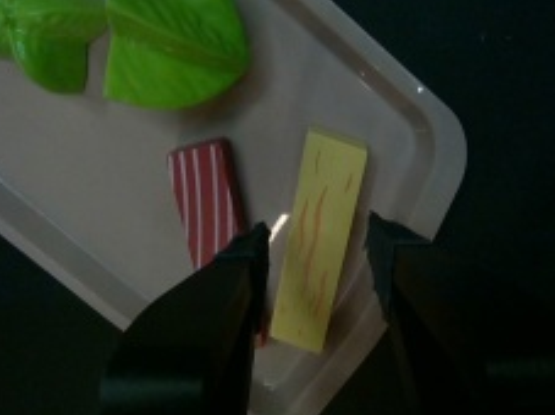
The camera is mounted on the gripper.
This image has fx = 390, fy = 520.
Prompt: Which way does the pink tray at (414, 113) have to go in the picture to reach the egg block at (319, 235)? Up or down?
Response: down

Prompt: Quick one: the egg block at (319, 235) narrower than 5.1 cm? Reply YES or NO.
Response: YES.

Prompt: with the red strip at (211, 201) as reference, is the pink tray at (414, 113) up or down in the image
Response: up

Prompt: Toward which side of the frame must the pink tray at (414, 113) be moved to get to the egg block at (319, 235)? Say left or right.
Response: left

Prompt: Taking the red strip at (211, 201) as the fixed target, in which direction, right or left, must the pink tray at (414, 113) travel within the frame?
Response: left

